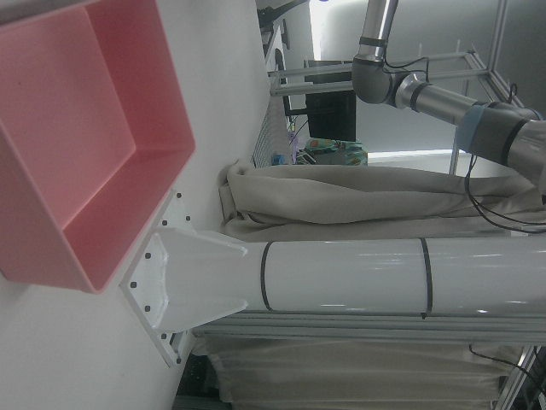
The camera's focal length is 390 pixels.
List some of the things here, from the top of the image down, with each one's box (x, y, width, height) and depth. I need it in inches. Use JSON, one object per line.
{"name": "pink plastic bin", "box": [0, 0, 195, 293], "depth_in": 21.3}
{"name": "aluminum frame", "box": [269, 52, 220, 45], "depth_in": 69.7}
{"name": "beige fabric curtain", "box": [220, 162, 326, 80], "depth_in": 39.3}
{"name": "white cylindrical post", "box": [158, 229, 388, 102], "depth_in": 26.5}
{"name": "aluminum frame", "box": [194, 311, 352, 34], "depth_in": 29.8}
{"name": "beige fabric curtain", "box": [195, 337, 326, 73], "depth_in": 63.6}

